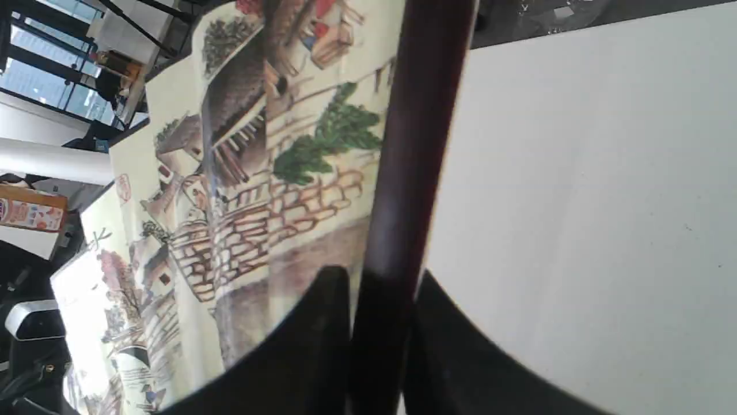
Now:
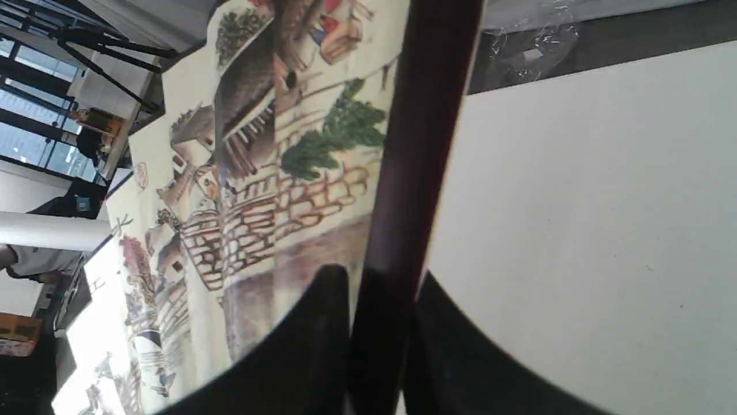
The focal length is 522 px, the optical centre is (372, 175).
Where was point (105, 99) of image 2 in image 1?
[124, 41]
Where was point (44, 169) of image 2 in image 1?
[63, 111]
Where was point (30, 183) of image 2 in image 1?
[49, 123]
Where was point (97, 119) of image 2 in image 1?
[116, 62]
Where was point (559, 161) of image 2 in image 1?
[602, 113]
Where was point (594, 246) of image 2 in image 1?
[634, 200]
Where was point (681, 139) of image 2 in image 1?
out of view
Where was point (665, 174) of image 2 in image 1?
[716, 128]
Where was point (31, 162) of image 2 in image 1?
[51, 103]
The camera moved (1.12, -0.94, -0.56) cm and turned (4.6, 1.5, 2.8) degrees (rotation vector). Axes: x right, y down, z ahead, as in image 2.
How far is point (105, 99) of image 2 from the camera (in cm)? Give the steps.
Match in image 1: (124, 41)
Lens distortion: small
Corrected for the turn = (124, 41) rotated by (-4.6, -1.5, -2.8) degrees = (106, 96)
Disparity in y = 96 - 99 = -3 px, too small to triangulate
Depth ≈ 287.2 cm
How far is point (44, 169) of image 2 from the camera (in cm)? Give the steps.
Match in image 1: (63, 111)
Lens distortion: small
Corrected for the turn = (63, 111) rotated by (-4.6, -1.5, -2.8) degrees = (44, 168)
Disparity in y = 168 - 169 = -1 px, too small to triangulate
Depth ≈ 412.7 cm
